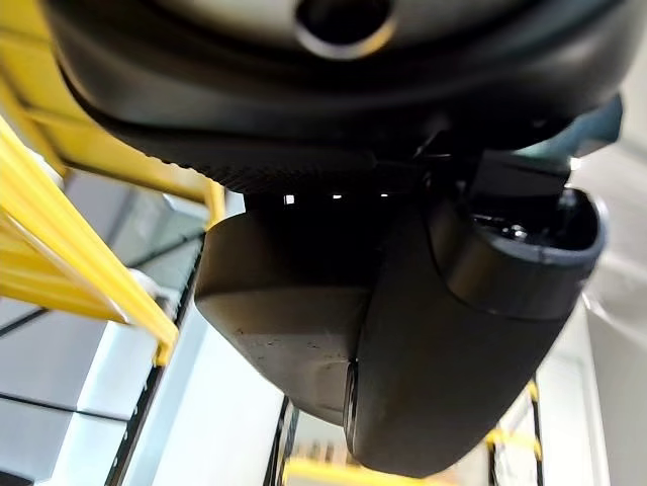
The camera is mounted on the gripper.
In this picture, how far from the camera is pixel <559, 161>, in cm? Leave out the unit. 5.7
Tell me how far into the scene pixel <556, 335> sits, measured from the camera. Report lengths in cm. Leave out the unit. 6.8
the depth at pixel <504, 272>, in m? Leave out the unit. 0.056
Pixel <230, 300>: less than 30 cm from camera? Yes.
